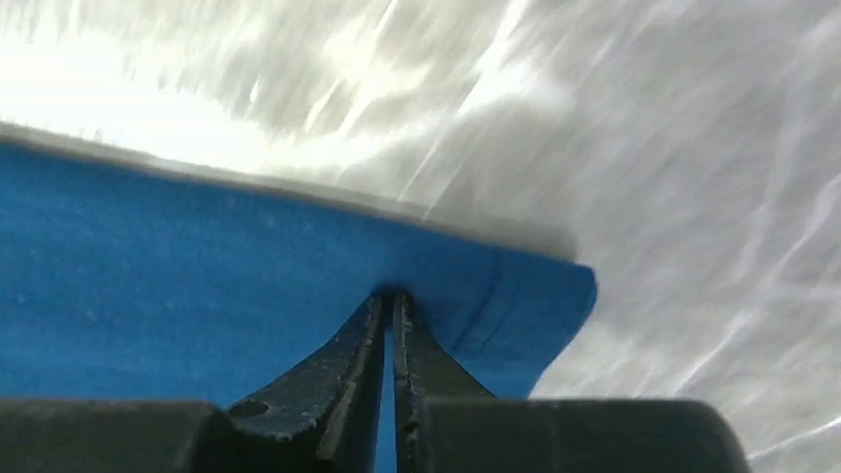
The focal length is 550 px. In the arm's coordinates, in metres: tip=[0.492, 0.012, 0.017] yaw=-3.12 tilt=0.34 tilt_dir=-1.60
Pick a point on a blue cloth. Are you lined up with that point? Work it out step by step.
Blue cloth: pixel (108, 282)
Spot straight below the gripper: (388, 305)
Gap right in the image ~ -0.075 m
Gap up in the image ~ 0.010 m
Image right, in the arm's axes = (cos(yaw), sin(yaw)) = (cos(-3.12), sin(-3.12)) = (-1.000, -0.022)
Image up, in the arm's axes = (-sin(yaw), cos(yaw)) = (0.022, -1.000)
Move = gap right * image right + gap up * image up = -0.075 * (-1.000, -0.022) + 0.010 * (0.022, -1.000) = (0.075, -0.008) m
Goal = tip + move = (0.492, 0.012) + (0.075, -0.008) = (0.567, 0.004) m
Distance to move = sqrt(0.075**2 + (-0.008)**2) = 0.075 m
Lined up (within 0.02 m)? 0.075 >= 0.02, so no
